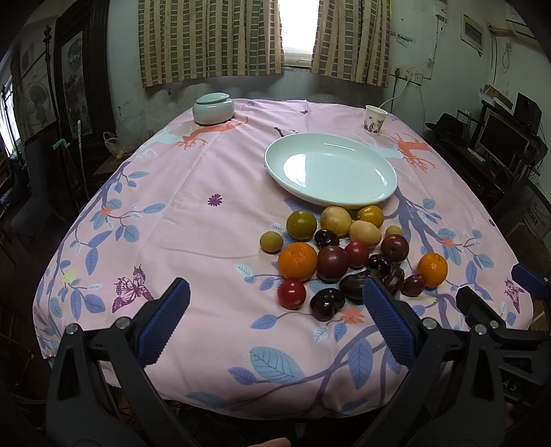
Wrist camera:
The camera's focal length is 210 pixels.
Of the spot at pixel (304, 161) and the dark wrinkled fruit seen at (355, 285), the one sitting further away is the spot at pixel (304, 161).
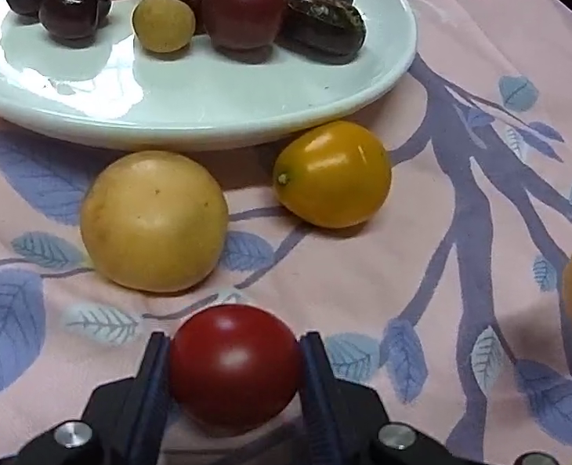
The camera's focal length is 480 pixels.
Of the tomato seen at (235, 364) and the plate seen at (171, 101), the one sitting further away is the plate.
